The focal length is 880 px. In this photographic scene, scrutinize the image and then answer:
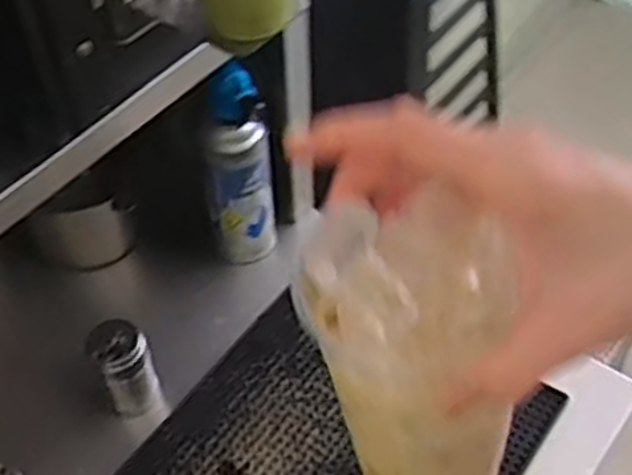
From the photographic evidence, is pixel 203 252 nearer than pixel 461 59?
Yes

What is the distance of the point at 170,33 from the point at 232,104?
0.190 meters

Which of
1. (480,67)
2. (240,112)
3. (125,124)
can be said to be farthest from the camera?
(480,67)

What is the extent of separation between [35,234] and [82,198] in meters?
0.085

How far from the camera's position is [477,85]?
2.009 metres

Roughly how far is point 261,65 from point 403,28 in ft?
0.798

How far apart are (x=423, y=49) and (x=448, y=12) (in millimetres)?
920

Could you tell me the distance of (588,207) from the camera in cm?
28.5

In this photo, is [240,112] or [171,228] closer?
[240,112]

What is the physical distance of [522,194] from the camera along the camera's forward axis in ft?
0.926

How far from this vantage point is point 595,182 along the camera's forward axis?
0.286m

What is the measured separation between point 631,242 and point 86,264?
0.756m

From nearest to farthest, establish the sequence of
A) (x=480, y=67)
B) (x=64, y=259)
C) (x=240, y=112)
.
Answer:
1. (x=240, y=112)
2. (x=64, y=259)
3. (x=480, y=67)

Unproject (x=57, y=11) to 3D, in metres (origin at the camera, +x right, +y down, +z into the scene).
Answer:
(-0.151, -0.132, 0.518)

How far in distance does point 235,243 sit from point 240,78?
0.196m

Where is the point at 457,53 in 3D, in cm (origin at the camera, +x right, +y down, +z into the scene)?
(31.5, -40.7, 196.5)

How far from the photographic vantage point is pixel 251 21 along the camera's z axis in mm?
560

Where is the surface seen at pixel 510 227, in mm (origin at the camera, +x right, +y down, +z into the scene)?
(63, -3, 285)

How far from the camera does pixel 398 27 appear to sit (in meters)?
0.991

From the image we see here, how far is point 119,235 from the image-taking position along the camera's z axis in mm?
967

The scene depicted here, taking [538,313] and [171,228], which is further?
[171,228]

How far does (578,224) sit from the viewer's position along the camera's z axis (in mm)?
284

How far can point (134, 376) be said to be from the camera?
79.2 cm
